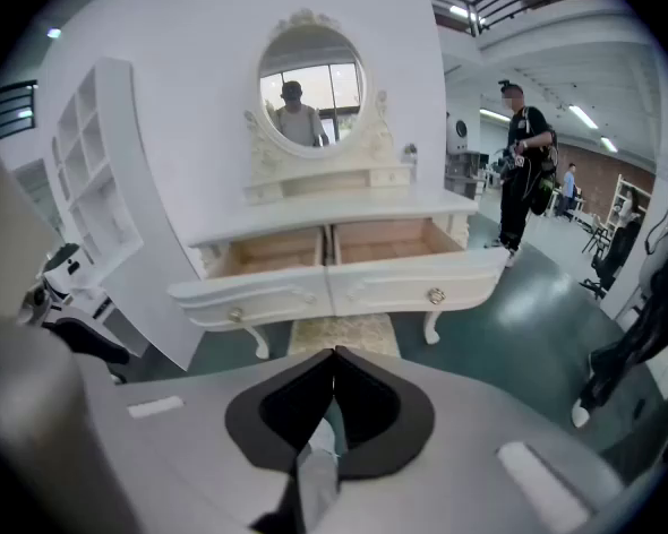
the camera and the spot at pixel 284,239 more than 23 cm apart? (Y/N) Answer: Y
the camera and the spot at pixel 375,106 more than 100 cm apart? (Y/N) Answer: N
the camera and the spot at pixel 369,214 more than 20 cm apart? (Y/N) Answer: Y
the camera and the spot at pixel 221,306 more than 10 cm apart? (Y/N) Answer: Y
the camera and the spot at pixel 186,191 more than 50 cm apart? (Y/N) Answer: Y
the camera and the spot at pixel 387,203 more than 120 cm apart? (Y/N) Answer: N
